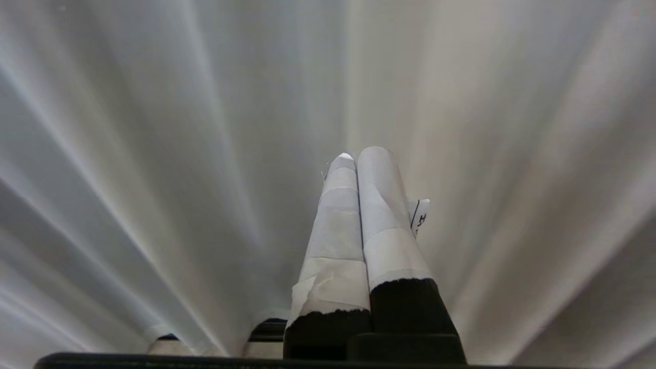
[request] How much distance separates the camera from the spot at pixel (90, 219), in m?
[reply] It's roughly 0.489 m from the lens.
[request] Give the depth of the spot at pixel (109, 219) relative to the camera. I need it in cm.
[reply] The spot at pixel (109, 219) sits about 48.4 cm away.
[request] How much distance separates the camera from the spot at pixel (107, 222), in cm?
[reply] Somewhere near 49.2 cm.
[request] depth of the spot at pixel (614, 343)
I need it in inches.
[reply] Maybe 14.0 in.
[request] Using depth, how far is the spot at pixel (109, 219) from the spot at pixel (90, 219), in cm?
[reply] The distance is about 3.1 cm.
